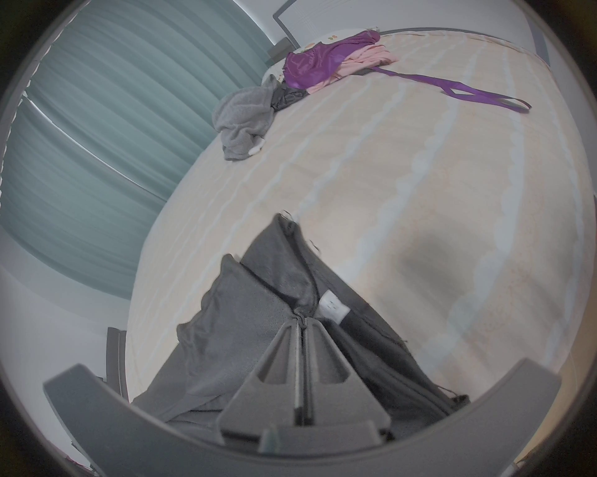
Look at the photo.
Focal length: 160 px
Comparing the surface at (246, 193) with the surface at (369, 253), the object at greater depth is the surface at (246, 193).
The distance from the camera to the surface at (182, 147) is 42.8 inches.
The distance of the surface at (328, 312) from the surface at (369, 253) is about 1.9 inches.
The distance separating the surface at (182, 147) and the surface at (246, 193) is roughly 56.6 inches.
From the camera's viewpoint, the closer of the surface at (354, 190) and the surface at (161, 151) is the surface at (354, 190).
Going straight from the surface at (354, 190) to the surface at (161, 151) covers 64.9 inches.
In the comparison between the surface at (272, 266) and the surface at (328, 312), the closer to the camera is the surface at (328, 312).
